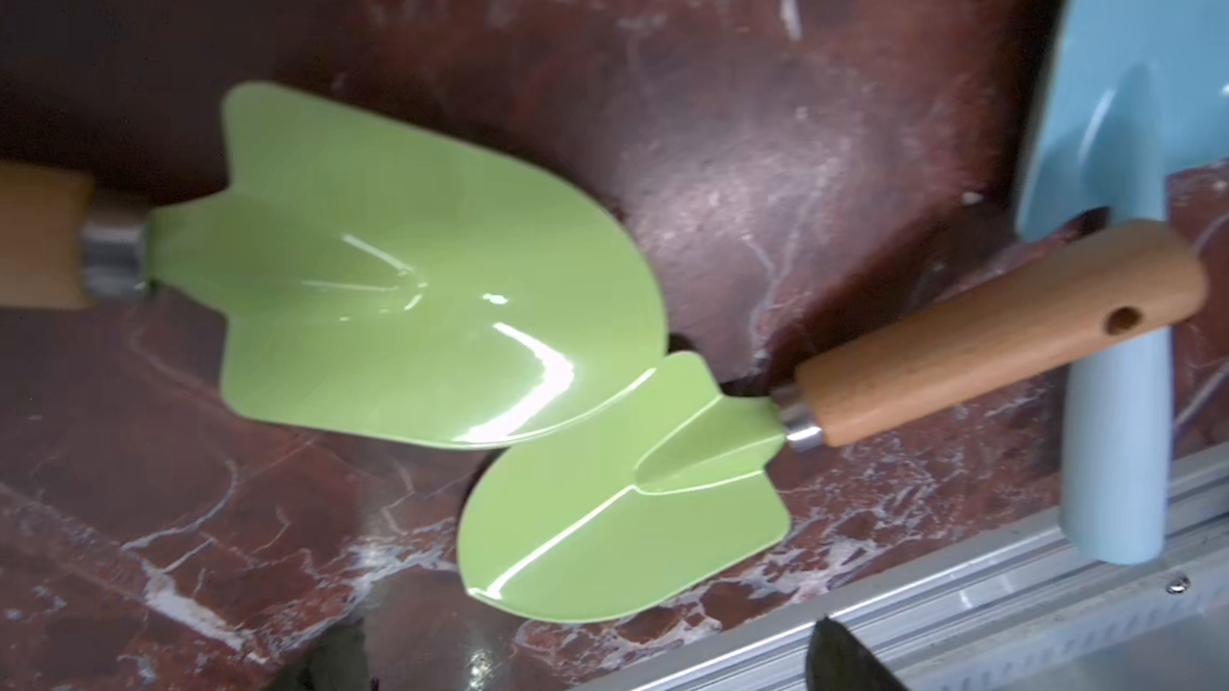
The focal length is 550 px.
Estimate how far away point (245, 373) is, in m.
0.119
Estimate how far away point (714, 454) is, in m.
0.154
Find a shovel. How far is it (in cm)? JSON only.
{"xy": [611, 512], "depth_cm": 16.6}
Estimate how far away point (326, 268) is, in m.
0.109
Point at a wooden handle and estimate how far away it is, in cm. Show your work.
Location: (1124, 282)
Edge pixels: (984, 284), (1020, 379)
Span in the image = √((1020 - 984)² + (379 - 284)²) = 102 px
Physical span ≈ 2.2 cm
Distance = focal length × physical span / span in the image = 550 × 2.2 / 102 = 11.9 cm
